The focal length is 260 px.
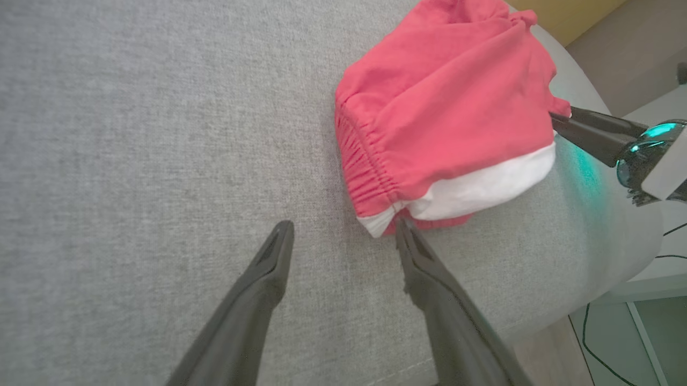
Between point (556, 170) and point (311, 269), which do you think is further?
point (556, 170)

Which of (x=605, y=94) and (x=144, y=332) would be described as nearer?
(x=144, y=332)

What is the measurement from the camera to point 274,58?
136mm

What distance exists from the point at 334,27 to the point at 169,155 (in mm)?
128

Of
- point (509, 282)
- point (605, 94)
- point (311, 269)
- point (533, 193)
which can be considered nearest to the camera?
point (311, 269)

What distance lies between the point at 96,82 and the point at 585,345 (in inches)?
46.50

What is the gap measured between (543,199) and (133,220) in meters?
0.278

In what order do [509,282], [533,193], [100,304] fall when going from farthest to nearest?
[533,193] → [509,282] → [100,304]

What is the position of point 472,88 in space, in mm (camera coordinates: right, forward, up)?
(72, 145, 66)

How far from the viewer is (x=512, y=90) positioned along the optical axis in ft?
0.536

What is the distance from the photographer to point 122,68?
0.102 m

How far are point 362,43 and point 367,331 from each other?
0.174 m

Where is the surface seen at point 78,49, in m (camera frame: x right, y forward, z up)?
(-0.106, 0.097, 0.062)

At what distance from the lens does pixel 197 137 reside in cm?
10.8

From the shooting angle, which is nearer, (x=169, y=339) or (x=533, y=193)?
(x=169, y=339)

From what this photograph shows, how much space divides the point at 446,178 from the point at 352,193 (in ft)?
0.133

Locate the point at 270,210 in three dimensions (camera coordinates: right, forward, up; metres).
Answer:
(-0.032, 0.115, -0.003)

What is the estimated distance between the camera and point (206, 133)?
0.110m

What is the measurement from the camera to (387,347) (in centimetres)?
13.0

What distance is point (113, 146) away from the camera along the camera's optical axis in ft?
0.310

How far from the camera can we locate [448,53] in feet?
0.520

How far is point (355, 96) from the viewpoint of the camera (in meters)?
0.120

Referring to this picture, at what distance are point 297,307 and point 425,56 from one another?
15.1cm
